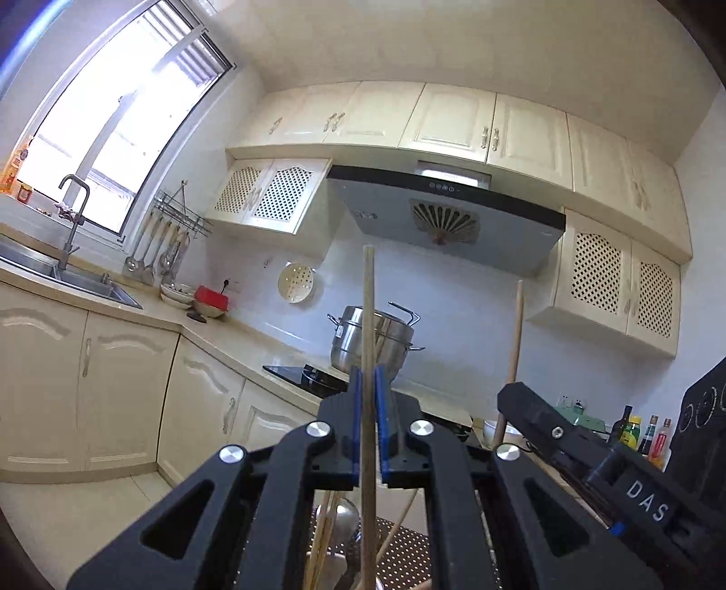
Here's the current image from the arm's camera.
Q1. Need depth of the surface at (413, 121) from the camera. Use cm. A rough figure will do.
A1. Approximately 105 centimeters

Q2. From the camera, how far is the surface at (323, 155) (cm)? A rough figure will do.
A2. Approximately 124 centimeters

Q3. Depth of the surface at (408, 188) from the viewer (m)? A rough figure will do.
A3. Approximately 0.90 meters

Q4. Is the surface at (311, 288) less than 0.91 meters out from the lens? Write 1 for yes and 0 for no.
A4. 0

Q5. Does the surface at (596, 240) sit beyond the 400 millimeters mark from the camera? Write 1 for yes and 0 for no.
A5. 1

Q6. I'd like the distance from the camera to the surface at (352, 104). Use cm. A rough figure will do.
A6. Approximately 118 centimeters

